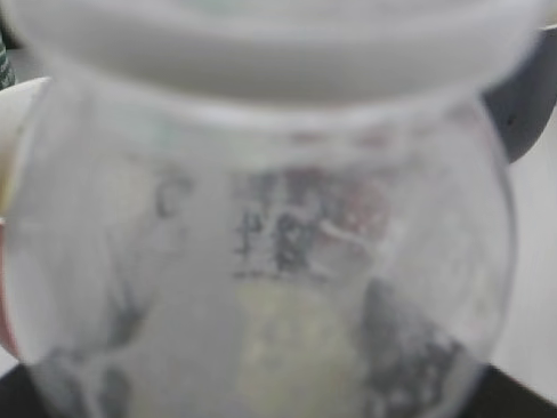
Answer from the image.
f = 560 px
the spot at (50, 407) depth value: 0.073 m
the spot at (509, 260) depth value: 0.257 m
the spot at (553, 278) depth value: 0.253 m
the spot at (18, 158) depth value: 0.203 m
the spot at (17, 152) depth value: 0.202 m
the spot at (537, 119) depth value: 0.277 m
